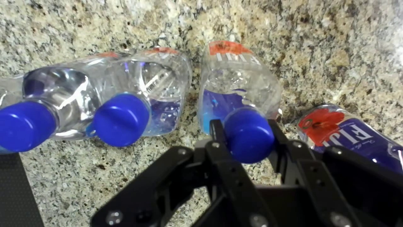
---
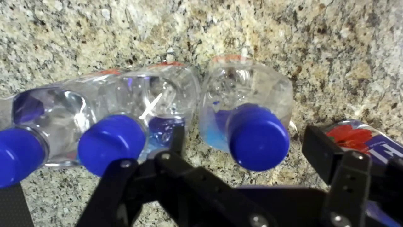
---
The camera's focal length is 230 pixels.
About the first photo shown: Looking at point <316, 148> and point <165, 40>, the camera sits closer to point <316, 148>.
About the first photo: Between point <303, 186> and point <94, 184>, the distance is 369 mm.
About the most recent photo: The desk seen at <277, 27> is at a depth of 263 mm.
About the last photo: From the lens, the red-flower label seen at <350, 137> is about 248 mm away.
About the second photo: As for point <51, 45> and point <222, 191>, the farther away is point <51, 45>.
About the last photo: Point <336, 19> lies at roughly 257 mm from the camera.
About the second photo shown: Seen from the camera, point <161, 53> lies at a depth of 277 mm.
